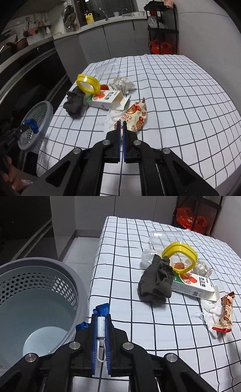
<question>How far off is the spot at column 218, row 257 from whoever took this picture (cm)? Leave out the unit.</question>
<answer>45.5</answer>
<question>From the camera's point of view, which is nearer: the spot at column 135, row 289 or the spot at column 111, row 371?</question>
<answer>spot at column 111, row 371</answer>
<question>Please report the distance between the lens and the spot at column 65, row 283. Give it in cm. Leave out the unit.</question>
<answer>28.2</answer>
